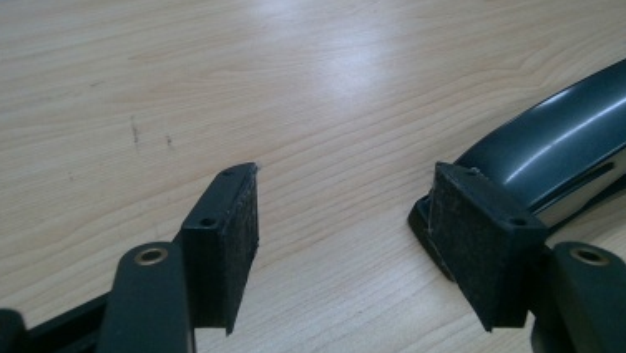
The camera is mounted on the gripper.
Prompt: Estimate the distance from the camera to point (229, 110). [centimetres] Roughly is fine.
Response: 27

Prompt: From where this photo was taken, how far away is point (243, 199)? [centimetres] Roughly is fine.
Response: 9

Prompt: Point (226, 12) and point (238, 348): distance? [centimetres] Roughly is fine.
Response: 32

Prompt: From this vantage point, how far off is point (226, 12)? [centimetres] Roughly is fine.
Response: 36

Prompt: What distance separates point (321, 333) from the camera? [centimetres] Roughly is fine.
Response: 17

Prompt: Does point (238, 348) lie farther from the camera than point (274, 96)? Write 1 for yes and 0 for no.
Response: 0

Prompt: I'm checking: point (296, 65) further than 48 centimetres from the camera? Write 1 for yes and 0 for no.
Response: 0

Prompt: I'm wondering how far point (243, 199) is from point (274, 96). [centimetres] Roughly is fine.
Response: 20

